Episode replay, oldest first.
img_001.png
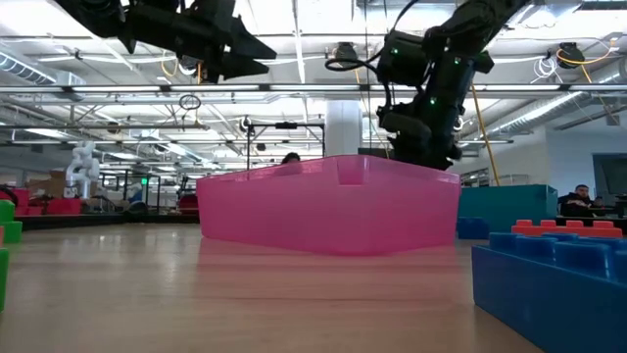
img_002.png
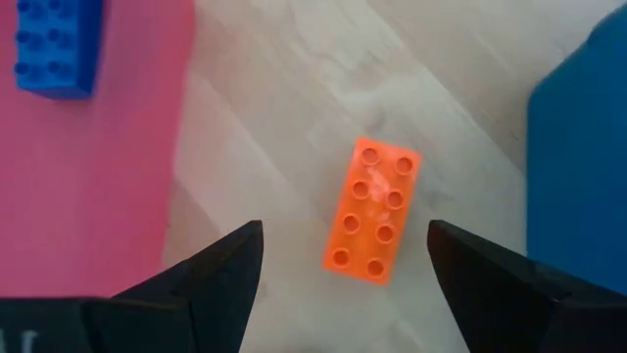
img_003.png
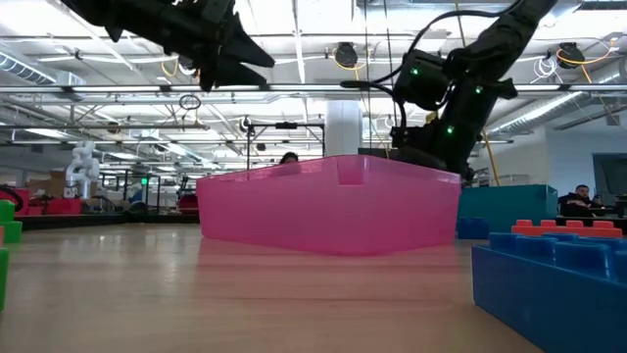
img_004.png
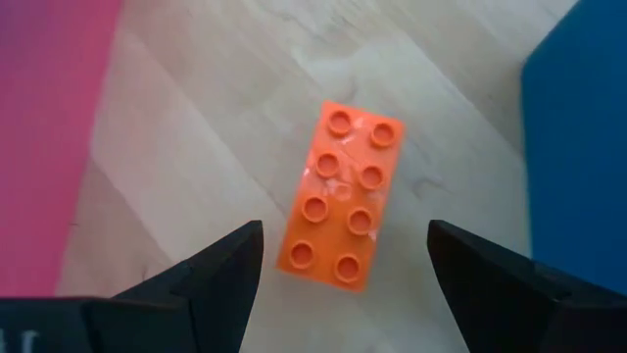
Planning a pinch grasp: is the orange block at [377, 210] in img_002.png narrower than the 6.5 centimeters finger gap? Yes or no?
yes
